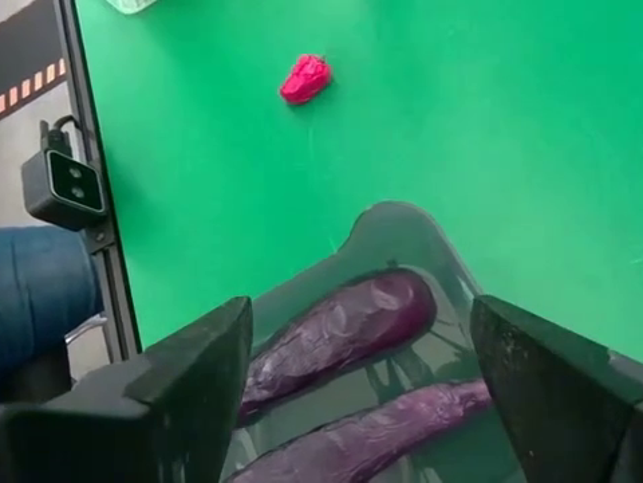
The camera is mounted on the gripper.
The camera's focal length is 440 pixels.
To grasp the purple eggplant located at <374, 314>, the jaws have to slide right.
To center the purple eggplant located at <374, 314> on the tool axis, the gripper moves 1.2 cm to the right and 6.6 cm down.
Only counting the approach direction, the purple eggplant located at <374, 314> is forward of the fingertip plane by 11.4 cm.
